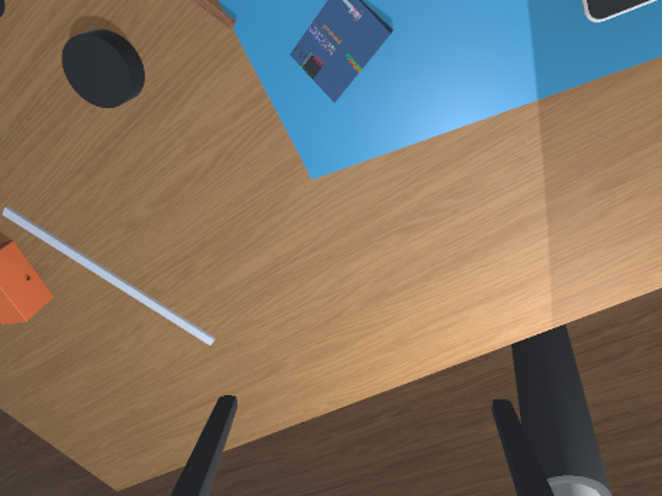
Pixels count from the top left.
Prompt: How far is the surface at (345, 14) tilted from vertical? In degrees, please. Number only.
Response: 72

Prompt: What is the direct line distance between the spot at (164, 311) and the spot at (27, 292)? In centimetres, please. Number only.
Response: 14.7

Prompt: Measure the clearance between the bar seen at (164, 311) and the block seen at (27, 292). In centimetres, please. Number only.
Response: 3.0

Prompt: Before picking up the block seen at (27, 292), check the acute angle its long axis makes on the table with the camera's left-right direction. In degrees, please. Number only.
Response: 73

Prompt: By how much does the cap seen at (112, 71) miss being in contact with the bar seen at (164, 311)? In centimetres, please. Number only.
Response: 18.4

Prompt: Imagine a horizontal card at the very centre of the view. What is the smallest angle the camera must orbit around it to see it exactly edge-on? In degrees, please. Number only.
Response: 54

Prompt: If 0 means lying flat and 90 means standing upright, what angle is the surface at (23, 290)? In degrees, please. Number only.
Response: 90

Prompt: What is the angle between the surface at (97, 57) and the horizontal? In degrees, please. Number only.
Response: 0

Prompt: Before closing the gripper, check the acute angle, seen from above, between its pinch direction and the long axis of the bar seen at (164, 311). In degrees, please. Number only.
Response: 37

